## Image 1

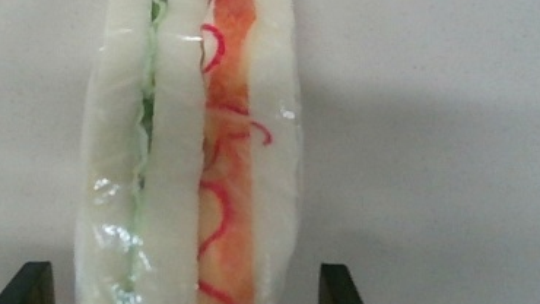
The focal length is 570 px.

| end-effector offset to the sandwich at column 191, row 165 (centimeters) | 0.3 to the right, 4.4 up, 3.1 back |
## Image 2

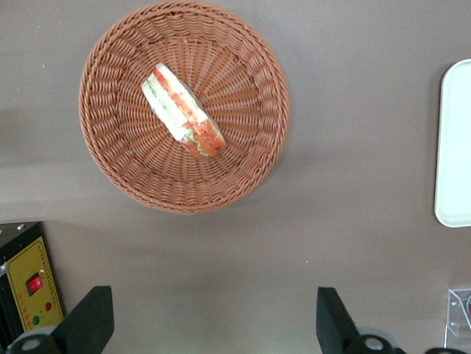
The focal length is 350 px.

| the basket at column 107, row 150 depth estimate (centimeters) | 51.0 |
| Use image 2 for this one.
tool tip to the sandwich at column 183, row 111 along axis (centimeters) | 27.9 |
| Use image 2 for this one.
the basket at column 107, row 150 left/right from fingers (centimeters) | 18.7 to the left |
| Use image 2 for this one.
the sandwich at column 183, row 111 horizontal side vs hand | left |
